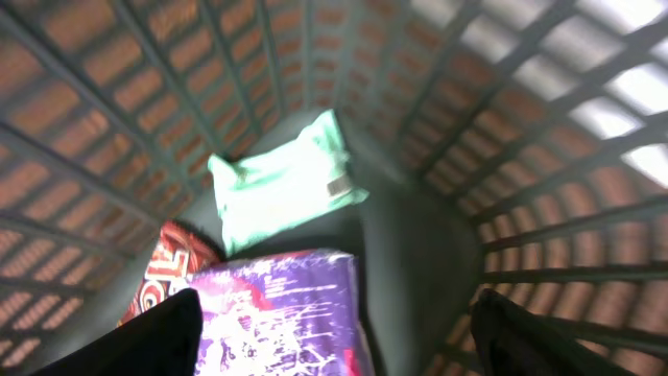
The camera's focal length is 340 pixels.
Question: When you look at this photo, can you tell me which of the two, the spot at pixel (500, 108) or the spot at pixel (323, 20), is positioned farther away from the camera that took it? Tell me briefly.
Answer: The spot at pixel (323, 20) is farther.

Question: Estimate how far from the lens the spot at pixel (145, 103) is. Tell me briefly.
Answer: Looks like 0.186 meters.

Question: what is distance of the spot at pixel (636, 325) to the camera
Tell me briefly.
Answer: Its depth is about 0.145 meters.

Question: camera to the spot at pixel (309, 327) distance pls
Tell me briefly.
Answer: Roughly 0.217 meters.

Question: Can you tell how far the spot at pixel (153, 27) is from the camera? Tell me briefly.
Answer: 0.161 meters.

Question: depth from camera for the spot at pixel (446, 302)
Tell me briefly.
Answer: About 0.282 meters from the camera.

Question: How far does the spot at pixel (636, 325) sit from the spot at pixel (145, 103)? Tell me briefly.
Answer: ~0.262 meters

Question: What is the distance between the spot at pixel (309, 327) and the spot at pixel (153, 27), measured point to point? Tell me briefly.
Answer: Roughly 0.189 meters.

